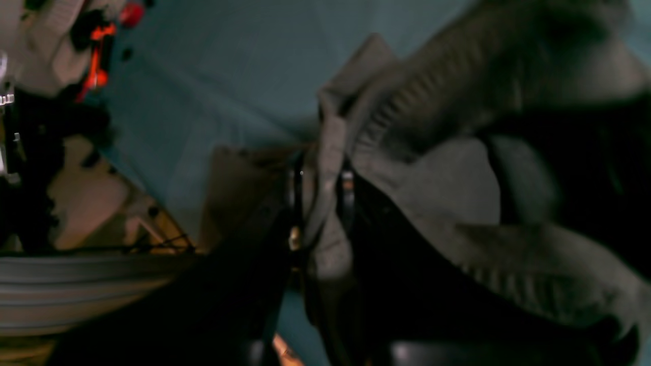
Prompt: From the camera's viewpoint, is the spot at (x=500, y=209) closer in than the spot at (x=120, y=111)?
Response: yes

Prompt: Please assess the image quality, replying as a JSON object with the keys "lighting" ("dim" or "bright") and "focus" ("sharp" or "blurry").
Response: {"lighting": "dim", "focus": "blurry"}

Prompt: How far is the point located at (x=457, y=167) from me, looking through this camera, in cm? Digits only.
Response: 19.9

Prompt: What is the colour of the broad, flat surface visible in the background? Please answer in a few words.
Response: Dull blue-green

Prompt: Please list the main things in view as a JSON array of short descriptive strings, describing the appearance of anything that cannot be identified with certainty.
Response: ["crumpled dark grey fabric", "dark gripper fingers", "blue-green surface", "red and black object", "blurred clutter at the left"]

